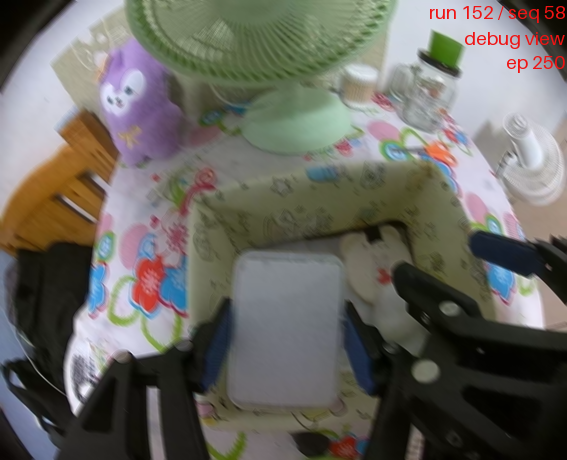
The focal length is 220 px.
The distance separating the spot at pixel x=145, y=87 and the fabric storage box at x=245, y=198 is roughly 25.9cm.
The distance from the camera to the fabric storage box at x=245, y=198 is 14.6cm.
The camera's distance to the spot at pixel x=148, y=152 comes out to 27.6cm.
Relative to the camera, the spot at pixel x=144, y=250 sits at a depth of 24.1cm.
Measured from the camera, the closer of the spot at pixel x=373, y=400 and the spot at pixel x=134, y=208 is the spot at pixel x=373, y=400.
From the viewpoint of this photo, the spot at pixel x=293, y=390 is 8.9cm away.
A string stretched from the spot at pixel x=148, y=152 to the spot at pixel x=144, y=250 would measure 16.6cm.
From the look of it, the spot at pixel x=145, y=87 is 19.5cm from the camera.
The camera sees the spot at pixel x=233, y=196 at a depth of 14.3cm.
